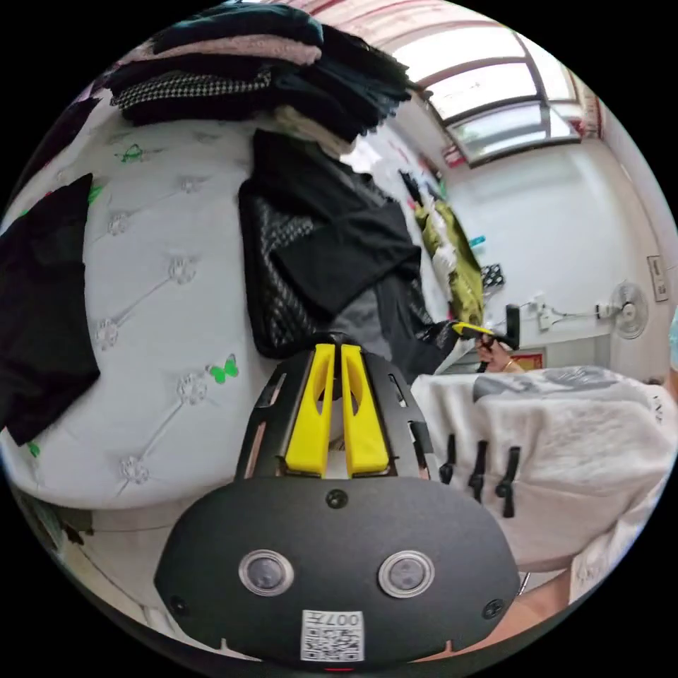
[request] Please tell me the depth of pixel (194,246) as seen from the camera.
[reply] About 219 mm.
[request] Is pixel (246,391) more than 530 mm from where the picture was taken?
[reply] No.
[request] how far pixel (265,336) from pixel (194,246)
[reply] About 175 mm.
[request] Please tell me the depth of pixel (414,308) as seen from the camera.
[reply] About 591 mm.
